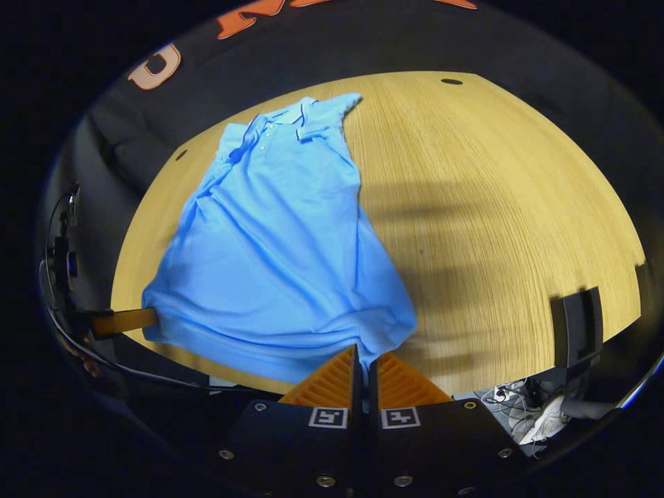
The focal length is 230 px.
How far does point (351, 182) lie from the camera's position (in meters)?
0.23

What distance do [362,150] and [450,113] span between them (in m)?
0.18

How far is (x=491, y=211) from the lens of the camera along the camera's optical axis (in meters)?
0.17

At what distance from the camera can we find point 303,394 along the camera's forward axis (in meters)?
0.08

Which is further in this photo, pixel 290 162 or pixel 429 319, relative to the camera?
pixel 290 162

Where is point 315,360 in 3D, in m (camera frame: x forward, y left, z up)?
(0.156, 0.016, -0.100)

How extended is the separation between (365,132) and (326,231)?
0.19m

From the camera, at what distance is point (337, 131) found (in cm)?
26.7

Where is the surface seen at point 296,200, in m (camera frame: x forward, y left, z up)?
(0.240, 0.041, 0.061)

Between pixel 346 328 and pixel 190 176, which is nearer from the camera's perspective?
pixel 346 328

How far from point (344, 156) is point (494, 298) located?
8.99 inches

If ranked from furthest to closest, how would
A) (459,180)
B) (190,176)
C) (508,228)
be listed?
(190,176) > (459,180) > (508,228)

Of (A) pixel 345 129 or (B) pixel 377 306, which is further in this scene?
(A) pixel 345 129

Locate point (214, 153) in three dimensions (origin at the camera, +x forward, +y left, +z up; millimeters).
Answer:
(423, 286, 251)

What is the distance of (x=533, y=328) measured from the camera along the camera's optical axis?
0.11m

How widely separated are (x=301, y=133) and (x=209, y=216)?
187 mm

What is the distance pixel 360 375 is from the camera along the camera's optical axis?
107 mm

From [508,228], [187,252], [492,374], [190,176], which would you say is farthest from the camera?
[190,176]

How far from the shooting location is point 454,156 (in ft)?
0.68

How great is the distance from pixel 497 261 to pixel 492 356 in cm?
8.9

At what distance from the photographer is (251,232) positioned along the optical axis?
9.18 inches

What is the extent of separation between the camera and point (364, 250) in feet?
0.61

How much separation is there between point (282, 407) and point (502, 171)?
0.29m
